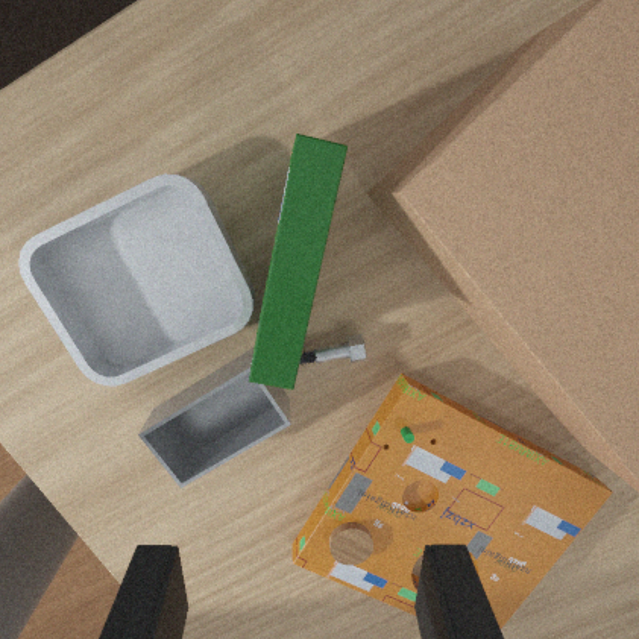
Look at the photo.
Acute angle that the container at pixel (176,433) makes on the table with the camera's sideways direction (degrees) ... 31
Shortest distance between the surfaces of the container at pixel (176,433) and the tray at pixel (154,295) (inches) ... 0.7
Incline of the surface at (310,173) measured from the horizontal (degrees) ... 0
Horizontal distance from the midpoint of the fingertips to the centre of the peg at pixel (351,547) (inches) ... 5.2
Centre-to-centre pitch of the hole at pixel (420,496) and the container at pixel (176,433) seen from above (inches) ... 5.6
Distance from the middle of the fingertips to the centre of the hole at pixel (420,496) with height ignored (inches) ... 5.0
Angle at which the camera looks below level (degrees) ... 76
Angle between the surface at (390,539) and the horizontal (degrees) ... 0
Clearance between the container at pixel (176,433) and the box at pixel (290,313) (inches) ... 0.3
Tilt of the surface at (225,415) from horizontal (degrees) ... 0
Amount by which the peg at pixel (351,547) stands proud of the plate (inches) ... 0.3
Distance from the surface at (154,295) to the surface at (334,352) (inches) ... 4.5
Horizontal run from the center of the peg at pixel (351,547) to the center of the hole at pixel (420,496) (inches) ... 2.2
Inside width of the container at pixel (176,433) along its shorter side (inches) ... 1.5
